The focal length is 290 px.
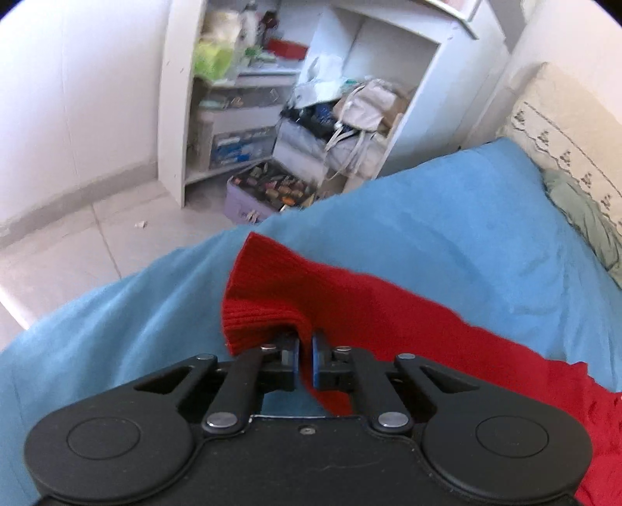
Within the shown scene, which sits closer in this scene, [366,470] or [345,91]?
[366,470]

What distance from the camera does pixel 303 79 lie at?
71.0cm

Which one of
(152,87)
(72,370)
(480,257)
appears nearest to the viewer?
(72,370)

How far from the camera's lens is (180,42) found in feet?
1.55

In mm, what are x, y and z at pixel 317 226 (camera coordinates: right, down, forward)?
(5, -40, 251)

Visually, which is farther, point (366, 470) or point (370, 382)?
point (370, 382)

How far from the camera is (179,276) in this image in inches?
7.78

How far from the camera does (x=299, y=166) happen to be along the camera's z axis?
820 millimetres

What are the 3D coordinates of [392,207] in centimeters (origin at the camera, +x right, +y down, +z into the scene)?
(8.8, -7.0, 30.1)

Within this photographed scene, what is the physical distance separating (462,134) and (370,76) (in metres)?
0.71

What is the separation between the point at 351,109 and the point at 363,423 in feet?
2.49

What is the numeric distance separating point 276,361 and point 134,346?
0.367 ft

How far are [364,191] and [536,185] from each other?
86.5cm

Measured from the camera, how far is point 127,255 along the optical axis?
61.7 centimetres

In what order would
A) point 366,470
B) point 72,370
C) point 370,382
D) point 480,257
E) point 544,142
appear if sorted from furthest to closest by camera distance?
point 544,142 → point 480,257 → point 72,370 → point 370,382 → point 366,470

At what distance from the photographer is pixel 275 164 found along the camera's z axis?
0.83 metres

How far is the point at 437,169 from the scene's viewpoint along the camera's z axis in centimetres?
40.6

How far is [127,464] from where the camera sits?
39mm

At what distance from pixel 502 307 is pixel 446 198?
0.17 meters

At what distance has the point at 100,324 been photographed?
154mm

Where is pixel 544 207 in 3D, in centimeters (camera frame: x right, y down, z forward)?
(68.7, -18.9, 63.1)

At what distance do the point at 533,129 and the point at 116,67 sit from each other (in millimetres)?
1656
